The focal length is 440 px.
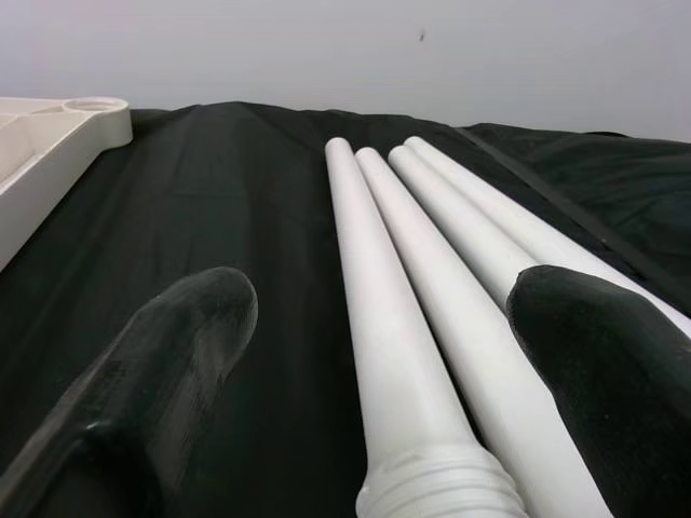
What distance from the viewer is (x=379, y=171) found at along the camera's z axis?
15.07 inches

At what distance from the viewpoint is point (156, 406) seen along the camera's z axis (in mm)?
59

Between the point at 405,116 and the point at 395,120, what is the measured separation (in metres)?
0.04

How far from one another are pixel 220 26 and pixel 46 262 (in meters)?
0.36

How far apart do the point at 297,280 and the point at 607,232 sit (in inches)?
11.08

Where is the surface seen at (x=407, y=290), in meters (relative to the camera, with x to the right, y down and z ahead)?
(0.030, 0.017, 0.234)

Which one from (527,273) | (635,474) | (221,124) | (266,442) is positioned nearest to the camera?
(635,474)

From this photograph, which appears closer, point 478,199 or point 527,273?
point 527,273

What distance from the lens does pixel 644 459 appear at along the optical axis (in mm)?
61

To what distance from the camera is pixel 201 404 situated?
73mm

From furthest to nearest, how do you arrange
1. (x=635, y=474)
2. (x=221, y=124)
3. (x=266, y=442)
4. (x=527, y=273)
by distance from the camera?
(x=221, y=124) > (x=266, y=442) > (x=527, y=273) > (x=635, y=474)

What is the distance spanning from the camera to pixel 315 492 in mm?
146

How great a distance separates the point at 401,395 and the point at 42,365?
157 millimetres

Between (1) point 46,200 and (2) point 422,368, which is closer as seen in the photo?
(2) point 422,368

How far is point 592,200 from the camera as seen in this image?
435 mm

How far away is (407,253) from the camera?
281mm

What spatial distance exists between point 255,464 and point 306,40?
49.9 centimetres

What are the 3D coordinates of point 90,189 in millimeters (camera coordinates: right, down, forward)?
(-207, -55, 347)

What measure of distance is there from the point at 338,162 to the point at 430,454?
0.30 m

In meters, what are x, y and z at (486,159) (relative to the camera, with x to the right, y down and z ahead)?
(0.153, -0.112, 0.494)

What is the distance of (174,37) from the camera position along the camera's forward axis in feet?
1.62

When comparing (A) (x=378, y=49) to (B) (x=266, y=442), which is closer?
(B) (x=266, y=442)

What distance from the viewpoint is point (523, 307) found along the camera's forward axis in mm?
94
